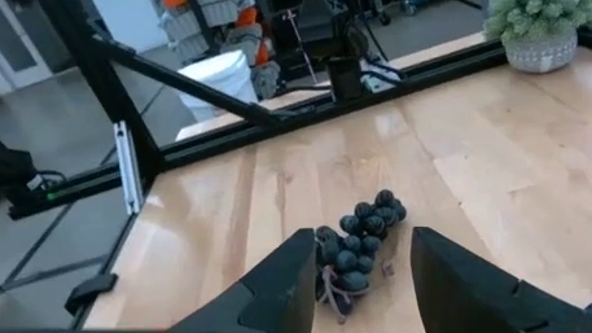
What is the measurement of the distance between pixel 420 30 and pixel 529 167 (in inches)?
129.39

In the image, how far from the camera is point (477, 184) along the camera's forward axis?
0.428 m

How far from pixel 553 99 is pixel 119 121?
2.056 feet

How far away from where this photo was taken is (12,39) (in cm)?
472.8

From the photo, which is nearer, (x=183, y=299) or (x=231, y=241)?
(x=183, y=299)

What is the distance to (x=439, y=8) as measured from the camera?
3.767 metres

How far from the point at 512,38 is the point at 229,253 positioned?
1.534 feet

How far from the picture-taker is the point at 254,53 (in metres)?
2.756

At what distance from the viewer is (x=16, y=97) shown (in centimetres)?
556.3

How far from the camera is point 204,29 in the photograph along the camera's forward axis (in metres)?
2.534

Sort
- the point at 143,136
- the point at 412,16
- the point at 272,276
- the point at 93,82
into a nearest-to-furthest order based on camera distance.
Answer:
the point at 272,276 → the point at 93,82 → the point at 143,136 → the point at 412,16

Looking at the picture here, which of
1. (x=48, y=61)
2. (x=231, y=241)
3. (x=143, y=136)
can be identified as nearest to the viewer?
(x=231, y=241)

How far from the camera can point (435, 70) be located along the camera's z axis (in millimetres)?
670

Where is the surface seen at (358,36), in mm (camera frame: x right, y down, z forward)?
(96, -198, 636)

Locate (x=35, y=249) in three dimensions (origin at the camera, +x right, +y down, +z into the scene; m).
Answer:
(-1.531, 0.489, 2.541)

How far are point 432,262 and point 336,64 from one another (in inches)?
23.64

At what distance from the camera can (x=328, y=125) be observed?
2.197 ft

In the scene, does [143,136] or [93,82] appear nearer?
[93,82]

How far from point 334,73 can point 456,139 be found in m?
0.236

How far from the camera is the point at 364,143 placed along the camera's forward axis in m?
0.583

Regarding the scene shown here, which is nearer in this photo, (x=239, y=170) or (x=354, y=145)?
(x=354, y=145)

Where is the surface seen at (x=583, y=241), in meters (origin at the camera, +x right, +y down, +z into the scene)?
(0.234, 0.061, 0.324)

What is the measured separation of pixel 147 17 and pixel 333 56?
12.644ft
